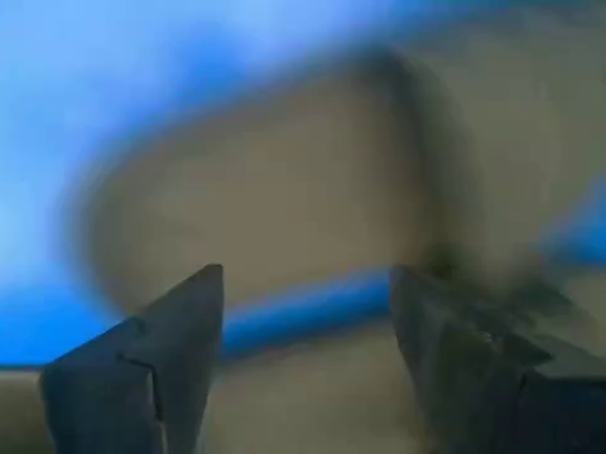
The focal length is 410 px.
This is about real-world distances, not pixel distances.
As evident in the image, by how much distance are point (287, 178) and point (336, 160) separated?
0.02m

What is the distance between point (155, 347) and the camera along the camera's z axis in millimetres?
64

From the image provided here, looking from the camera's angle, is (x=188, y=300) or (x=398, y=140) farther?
(x=398, y=140)

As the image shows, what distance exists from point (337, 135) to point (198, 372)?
0.11m

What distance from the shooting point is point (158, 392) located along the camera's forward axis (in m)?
0.06

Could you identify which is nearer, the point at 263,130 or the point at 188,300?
the point at 188,300

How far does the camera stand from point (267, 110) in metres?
0.15

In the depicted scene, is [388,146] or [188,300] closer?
[188,300]

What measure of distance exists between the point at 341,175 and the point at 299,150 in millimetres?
20

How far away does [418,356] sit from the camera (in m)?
0.10

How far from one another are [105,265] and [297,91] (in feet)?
0.35

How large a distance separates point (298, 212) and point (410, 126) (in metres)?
0.06

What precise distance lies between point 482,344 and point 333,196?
0.10 m

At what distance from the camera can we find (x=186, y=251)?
0.551 feet

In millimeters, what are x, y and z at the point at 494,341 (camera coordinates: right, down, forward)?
(31, 19, 70)

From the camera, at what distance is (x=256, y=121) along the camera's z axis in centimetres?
15.6

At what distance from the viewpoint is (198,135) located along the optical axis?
0.15 metres

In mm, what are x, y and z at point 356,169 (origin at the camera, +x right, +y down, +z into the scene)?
(21, -23, 168)

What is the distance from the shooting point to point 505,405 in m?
0.07

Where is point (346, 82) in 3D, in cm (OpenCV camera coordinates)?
(1.6, -5.5, 15.7)

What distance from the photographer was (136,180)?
0.16 metres
